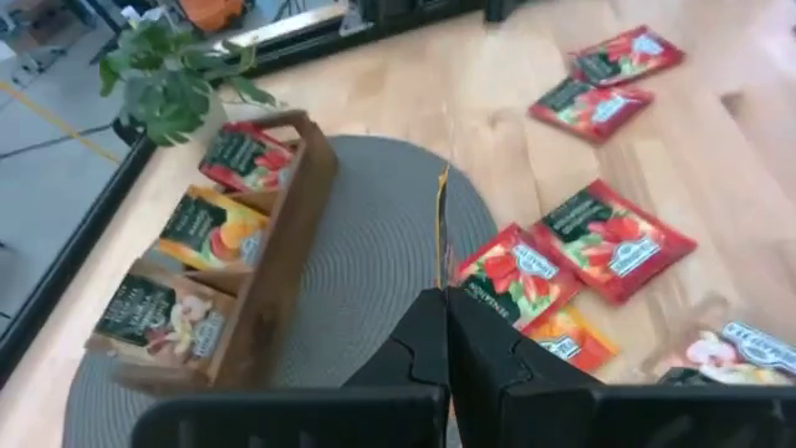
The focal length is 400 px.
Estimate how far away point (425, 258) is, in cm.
30.1
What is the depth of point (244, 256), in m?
0.320
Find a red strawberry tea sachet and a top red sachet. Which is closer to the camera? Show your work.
Red strawberry tea sachet: pixel (510, 275), depth ≈ 26.0 cm
Top red sachet: pixel (637, 54), depth ≈ 35.2 cm
Comparison: 26.0 < 35.2
Answer: red strawberry tea sachet
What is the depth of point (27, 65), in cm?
407.7
